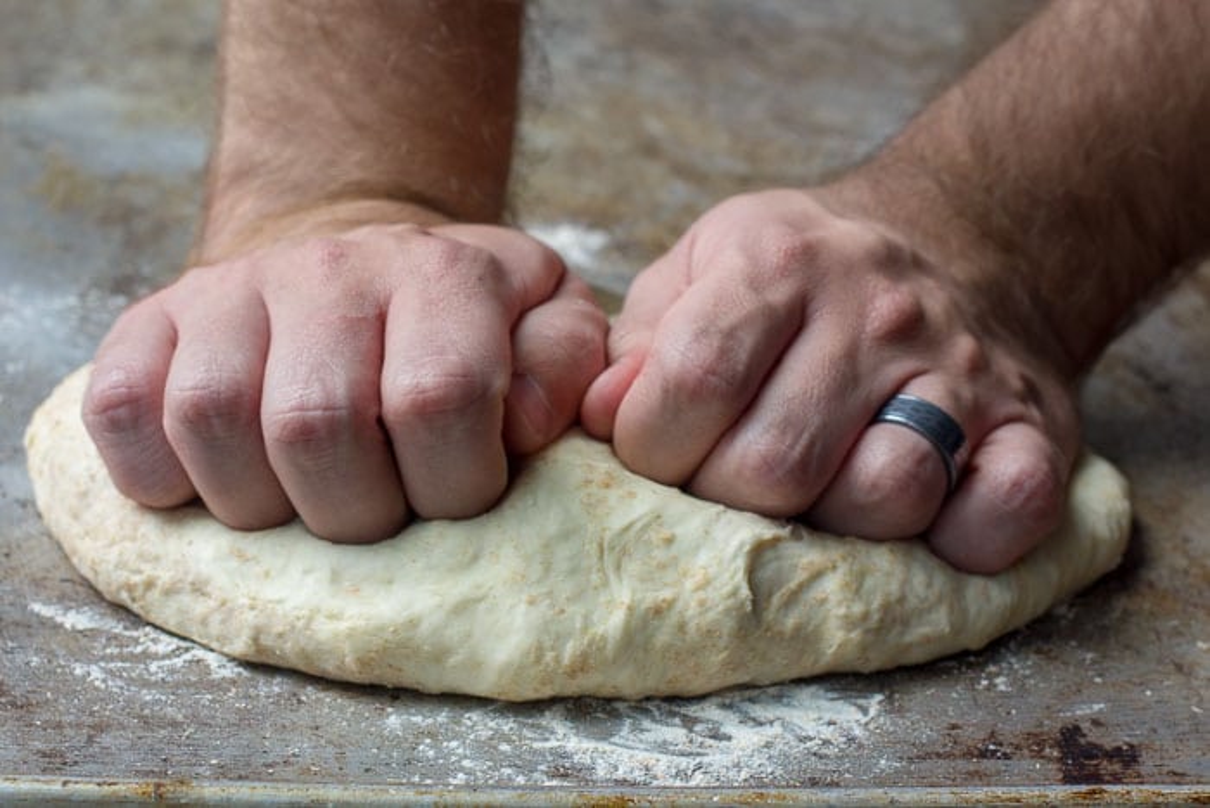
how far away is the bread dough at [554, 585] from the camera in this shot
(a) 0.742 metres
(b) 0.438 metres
(b) 0.438 metres
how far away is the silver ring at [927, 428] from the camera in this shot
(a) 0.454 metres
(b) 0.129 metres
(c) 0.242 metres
(a) 0.454 metres
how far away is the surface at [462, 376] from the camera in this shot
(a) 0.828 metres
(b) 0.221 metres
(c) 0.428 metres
(c) 0.428 metres
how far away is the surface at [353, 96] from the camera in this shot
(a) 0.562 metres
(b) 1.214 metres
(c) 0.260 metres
(a) 0.562 metres
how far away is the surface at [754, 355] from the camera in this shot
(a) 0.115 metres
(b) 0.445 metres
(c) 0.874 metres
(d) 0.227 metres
(b) 0.445 metres
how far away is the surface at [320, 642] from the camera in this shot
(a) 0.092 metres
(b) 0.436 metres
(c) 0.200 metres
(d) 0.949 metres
(b) 0.436 metres
